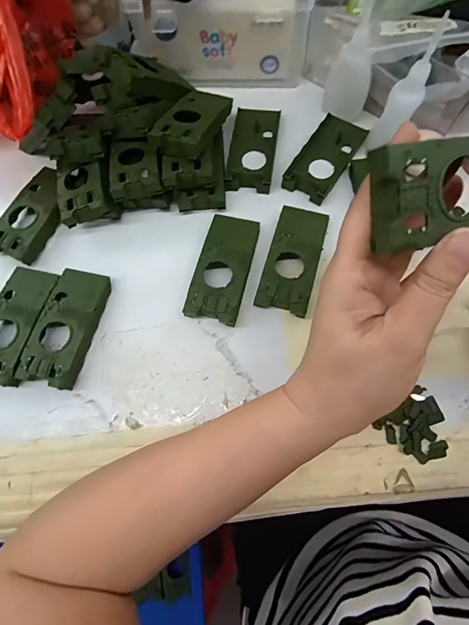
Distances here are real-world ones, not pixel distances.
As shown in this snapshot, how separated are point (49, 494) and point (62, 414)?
0.060 m

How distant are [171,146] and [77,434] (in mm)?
259

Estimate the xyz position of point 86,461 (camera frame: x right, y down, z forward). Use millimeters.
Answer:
(-118, 120, 263)

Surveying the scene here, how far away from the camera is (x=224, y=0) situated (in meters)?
0.308

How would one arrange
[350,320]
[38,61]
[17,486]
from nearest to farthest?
[350,320] < [17,486] < [38,61]

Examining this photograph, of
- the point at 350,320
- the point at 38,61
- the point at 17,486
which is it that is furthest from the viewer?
the point at 38,61

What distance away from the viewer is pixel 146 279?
1.019 ft

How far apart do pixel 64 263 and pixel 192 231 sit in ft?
0.410

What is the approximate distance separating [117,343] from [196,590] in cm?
34.8

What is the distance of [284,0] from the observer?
0.306 meters

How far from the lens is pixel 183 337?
293mm

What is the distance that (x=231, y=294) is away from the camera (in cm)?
28.3

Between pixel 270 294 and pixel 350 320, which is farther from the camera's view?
pixel 270 294

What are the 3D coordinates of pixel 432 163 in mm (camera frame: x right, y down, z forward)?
(85, -63, 140)

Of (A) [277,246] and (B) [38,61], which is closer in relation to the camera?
(A) [277,246]

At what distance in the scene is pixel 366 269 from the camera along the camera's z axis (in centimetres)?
16.4

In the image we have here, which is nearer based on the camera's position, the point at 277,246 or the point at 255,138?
the point at 277,246

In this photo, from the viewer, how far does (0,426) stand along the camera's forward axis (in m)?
0.277

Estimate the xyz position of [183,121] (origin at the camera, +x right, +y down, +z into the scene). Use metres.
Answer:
(-0.046, -0.173, 0.299)

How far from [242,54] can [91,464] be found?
16.72 inches

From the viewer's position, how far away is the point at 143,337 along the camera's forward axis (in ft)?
0.965

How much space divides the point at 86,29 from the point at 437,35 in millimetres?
352

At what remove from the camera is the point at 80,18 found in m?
0.352
